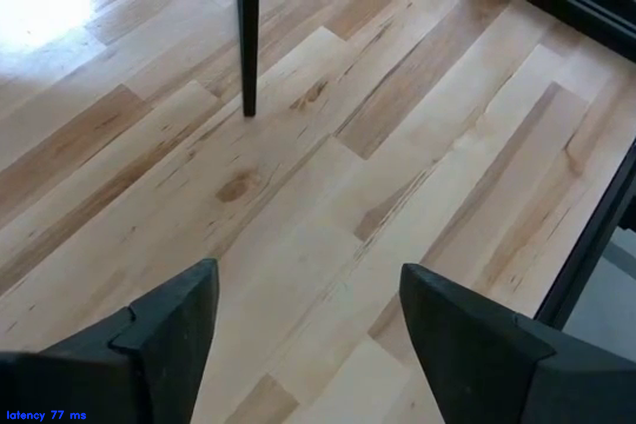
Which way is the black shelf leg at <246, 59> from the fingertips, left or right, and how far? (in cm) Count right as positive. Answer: -3.6
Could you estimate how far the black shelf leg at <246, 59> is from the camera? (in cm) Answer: 28.0
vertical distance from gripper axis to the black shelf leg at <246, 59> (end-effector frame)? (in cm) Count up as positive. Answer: 6.8
